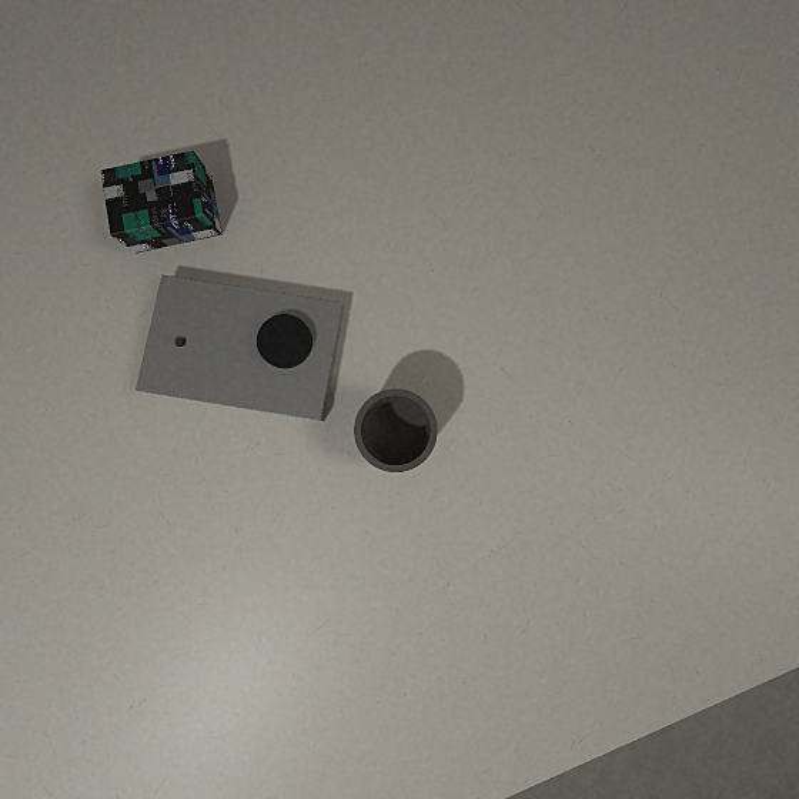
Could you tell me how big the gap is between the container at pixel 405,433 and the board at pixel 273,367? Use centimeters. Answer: about 3 cm
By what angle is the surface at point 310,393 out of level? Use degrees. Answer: about 0 deg
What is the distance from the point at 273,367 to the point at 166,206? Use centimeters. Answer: about 15 cm
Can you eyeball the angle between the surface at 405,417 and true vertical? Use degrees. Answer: about 90 deg
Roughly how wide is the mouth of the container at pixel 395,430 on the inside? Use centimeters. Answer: about 5 cm
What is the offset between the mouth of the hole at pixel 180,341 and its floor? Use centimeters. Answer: about 1 cm
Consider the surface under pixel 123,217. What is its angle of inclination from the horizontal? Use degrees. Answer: about 0 deg
